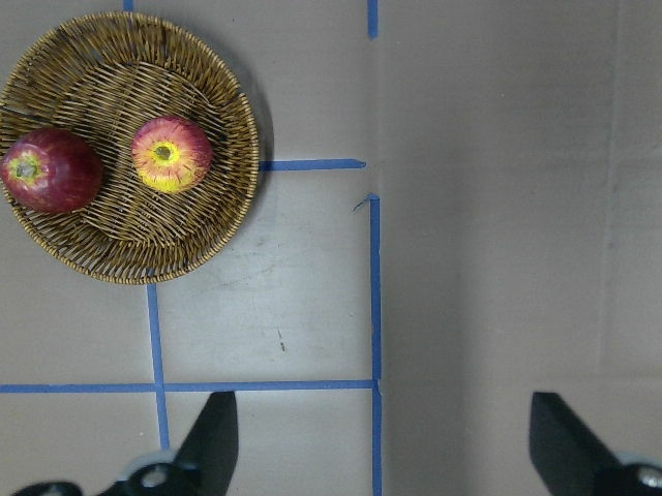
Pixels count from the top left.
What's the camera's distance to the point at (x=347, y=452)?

Approximately 53.0 centimetres.

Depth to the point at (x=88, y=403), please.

Somewhere near 52.5 centimetres.

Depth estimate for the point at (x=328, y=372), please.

Looks like 51.7 centimetres.

